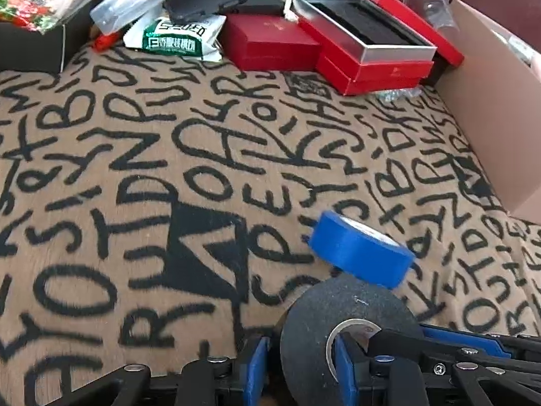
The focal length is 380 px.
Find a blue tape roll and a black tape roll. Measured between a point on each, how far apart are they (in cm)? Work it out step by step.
Blue tape roll: pixel (365, 253), depth ≈ 18.4 cm
Black tape roll: pixel (303, 383), depth ≈ 14.2 cm
Offset across the image ≈ 5.9 cm
Depth offset = 18.4 - 14.2 = 4.2 cm
Distance = sqrt(offset across the image^2 + depth offset^2) = sqrt(5.9^2 + 4.2^2) = 7.2 cm
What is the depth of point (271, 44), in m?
0.298
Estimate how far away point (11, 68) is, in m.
0.204
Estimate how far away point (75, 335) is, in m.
0.141
